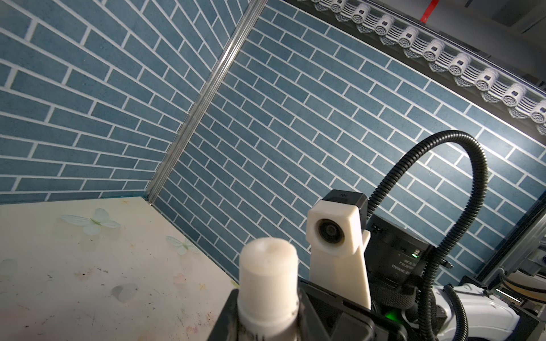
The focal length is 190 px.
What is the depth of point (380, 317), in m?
0.143
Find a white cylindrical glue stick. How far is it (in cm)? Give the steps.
Pixel: (268, 301)
Edges: (239, 289), (297, 289)
Span in pixels = 297 - 239 = 58 px
Physical span ≈ 2.2 cm
Distance = focal length * physical span / span in pixels = 190 * 2.2 / 58 = 7.2 cm
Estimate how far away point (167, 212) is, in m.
0.765
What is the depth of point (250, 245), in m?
0.078
